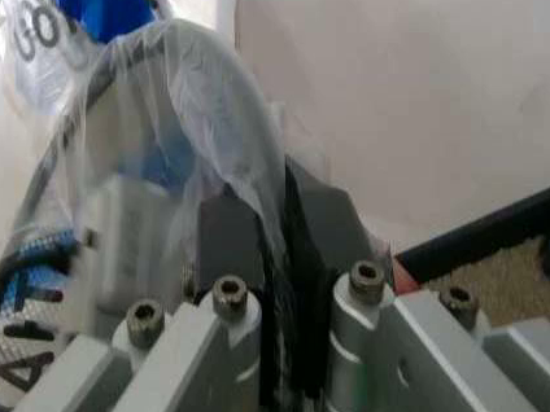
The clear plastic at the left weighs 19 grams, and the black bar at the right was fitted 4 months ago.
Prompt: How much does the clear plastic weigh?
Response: 19 grams

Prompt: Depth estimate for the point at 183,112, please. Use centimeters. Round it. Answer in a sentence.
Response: The camera depth at the point at 183,112 is 13 cm.

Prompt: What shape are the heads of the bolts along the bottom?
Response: The bolt heads are round, with a socket in the middle of each.

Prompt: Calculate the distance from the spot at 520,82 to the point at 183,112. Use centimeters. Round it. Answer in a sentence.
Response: A string stretched from the spot at 520,82 to the point at 183,112 would measure 46 cm.

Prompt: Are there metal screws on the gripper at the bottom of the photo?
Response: Yes, several screws are fixed to the gripper.

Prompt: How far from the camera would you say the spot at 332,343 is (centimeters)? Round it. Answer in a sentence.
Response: The distance between the lens and the spot at 332,343 is 9 cm.

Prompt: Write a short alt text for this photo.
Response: A close-up from a robot's gripper, with clear crinkled plastic at the left and a pale surface behind.

